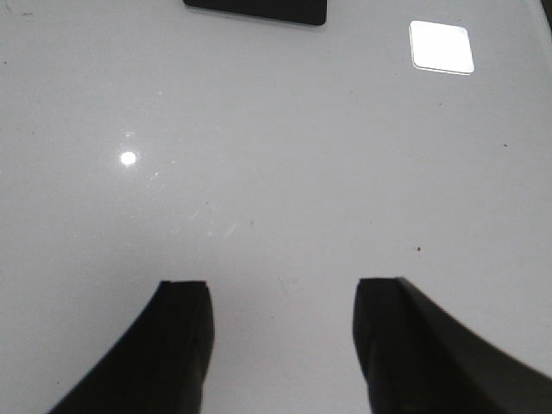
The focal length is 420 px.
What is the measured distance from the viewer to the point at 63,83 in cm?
41.7

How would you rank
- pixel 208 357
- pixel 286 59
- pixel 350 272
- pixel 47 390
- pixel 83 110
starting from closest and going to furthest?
1. pixel 208 357
2. pixel 47 390
3. pixel 350 272
4. pixel 83 110
5. pixel 286 59

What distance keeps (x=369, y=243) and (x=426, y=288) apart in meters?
0.060

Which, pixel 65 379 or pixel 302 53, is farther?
pixel 302 53

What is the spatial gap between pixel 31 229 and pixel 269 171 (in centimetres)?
20.7

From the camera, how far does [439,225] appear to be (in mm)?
395

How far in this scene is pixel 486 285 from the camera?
0.374m

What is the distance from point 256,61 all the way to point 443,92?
0.682 feet

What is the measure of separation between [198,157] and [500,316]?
29.8cm

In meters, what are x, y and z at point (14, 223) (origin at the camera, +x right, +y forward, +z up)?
(-0.212, 0.350, -0.022)

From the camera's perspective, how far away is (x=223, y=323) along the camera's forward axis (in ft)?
1.095

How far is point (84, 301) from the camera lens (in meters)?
0.329

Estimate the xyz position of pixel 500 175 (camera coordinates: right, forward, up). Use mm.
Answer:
(227, 428, 22)

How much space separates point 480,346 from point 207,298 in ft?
0.206

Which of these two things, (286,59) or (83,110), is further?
(286,59)

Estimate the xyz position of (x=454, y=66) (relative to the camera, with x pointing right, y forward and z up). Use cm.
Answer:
(20.8, 49.0, 14.9)

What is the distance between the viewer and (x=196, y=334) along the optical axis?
95 millimetres

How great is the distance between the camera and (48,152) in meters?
0.383

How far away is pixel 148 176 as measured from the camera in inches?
15.07

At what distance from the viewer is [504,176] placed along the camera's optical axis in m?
0.428

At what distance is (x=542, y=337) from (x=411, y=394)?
354mm

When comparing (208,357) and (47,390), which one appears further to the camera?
(47,390)

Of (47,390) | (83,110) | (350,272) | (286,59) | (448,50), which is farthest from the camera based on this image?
(448,50)
